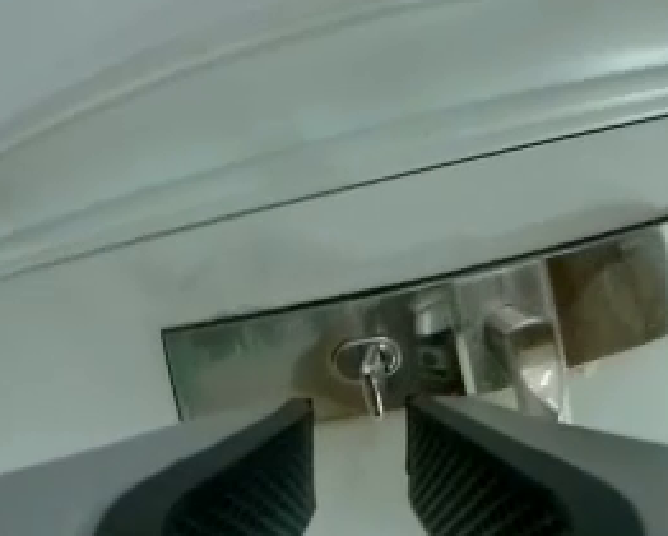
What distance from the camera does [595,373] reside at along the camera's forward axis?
0.184 meters

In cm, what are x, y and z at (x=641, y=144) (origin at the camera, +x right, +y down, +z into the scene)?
(17.8, -6.7, 17.8)

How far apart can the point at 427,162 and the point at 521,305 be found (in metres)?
0.089

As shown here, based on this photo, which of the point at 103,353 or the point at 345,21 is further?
the point at 103,353

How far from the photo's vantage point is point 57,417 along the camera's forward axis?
0.229m

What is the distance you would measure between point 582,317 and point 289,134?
183mm

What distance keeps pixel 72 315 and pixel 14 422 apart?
107 millimetres

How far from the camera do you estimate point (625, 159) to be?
7.11 inches

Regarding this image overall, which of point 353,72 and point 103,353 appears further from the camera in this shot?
point 103,353

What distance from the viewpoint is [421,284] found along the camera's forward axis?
191mm

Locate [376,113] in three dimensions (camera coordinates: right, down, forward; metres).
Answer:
(0.022, -0.079, 0.186)

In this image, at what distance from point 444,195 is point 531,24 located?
0.107 meters

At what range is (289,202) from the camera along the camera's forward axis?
0.665ft

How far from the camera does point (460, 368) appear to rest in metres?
0.187

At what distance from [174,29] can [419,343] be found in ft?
0.771

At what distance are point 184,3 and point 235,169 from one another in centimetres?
12.4

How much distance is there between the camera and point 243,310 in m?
0.204

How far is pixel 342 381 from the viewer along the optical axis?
0.642 ft

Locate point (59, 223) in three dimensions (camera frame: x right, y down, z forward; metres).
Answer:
(-0.178, -0.025, 0.220)

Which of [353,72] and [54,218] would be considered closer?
[353,72]

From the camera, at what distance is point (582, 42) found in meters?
0.165
